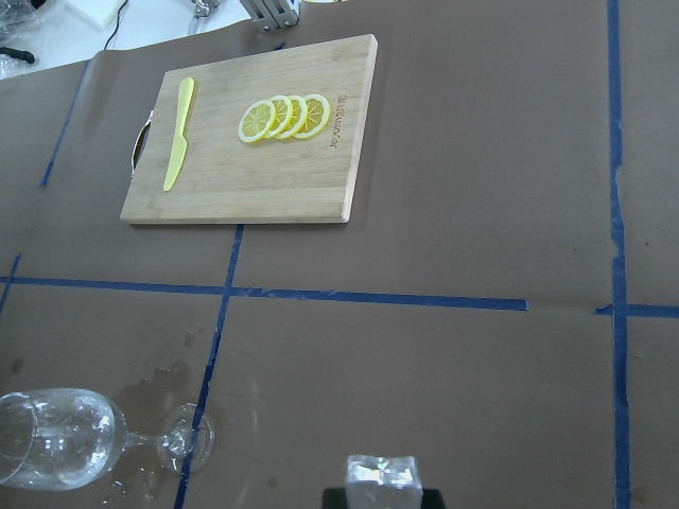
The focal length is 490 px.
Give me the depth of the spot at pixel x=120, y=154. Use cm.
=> about 72.7 cm
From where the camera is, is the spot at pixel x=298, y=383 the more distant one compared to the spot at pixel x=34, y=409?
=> yep
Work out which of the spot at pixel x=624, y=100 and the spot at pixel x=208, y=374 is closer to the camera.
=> the spot at pixel x=624, y=100
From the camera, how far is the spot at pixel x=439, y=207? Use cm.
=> about 49.4 cm
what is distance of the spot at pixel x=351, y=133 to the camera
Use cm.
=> about 54.9 cm
